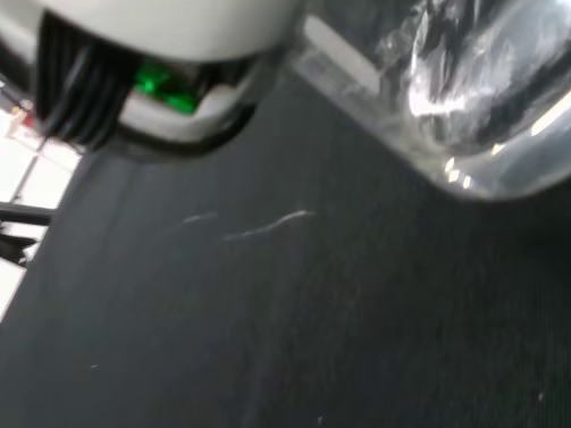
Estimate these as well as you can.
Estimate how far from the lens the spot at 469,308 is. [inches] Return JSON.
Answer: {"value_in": 5.1}
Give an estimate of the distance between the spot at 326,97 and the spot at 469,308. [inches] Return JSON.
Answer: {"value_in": 5.1}
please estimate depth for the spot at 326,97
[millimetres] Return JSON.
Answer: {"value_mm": 242}
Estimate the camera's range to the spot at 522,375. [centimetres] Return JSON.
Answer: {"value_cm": 11.1}
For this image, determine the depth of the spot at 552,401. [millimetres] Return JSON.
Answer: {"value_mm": 104}
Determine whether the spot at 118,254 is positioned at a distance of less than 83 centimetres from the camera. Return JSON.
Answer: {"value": true}
